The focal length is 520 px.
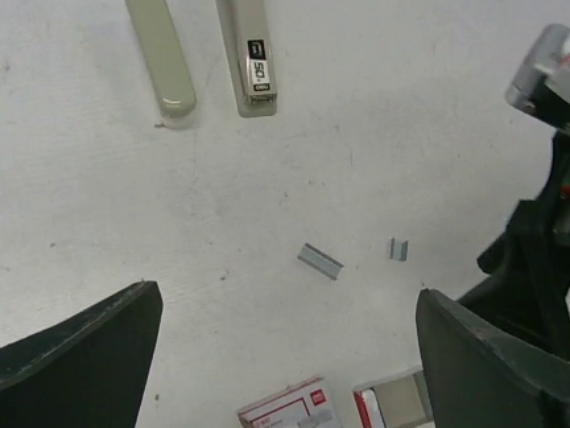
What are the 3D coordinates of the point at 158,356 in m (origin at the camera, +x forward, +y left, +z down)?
(0.373, 0.091, 0.102)

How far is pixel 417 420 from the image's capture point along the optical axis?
393mm

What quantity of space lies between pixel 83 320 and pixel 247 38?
337mm

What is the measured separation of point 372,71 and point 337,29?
5.0cm

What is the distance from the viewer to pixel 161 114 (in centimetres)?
40.7

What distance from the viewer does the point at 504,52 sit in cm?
51.0

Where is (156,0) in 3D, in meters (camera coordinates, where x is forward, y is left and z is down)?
(0.395, 0.095, -0.158)

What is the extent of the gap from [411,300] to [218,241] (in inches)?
6.45

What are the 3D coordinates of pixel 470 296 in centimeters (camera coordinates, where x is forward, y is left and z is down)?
(29.7, -10.8, 4.8)

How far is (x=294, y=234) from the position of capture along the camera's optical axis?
417 millimetres

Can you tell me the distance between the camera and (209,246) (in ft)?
1.32

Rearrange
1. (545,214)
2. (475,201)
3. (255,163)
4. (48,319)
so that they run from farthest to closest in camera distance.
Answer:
1. (475,201)
2. (255,163)
3. (48,319)
4. (545,214)

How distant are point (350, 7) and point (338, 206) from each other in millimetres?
194

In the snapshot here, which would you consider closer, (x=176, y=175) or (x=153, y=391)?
(x=153, y=391)

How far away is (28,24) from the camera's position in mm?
420

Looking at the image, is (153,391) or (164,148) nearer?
(153,391)

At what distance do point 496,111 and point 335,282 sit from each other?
23.3 centimetres

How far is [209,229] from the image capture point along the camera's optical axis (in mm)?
405

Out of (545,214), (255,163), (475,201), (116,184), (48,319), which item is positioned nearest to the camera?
(545,214)

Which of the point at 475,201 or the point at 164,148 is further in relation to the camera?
the point at 475,201

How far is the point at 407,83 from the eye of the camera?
47.6 cm

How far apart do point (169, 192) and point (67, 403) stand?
1.052 feet

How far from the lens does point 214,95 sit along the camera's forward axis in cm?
43.5
